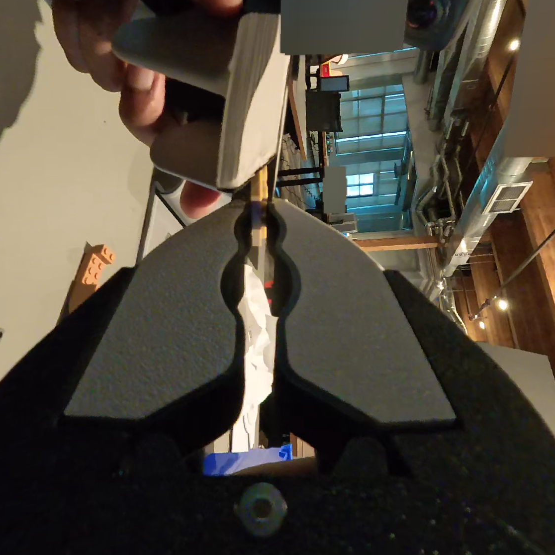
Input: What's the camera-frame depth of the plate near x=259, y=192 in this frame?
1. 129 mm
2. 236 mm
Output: 1
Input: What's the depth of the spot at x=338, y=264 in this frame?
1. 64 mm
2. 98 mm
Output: 2
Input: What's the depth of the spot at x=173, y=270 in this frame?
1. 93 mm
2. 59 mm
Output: 1
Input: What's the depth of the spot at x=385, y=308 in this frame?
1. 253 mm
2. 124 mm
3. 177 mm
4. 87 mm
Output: 4
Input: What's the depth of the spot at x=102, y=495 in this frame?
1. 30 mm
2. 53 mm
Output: 2
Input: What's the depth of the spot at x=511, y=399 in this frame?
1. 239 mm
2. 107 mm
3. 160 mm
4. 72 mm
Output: 4
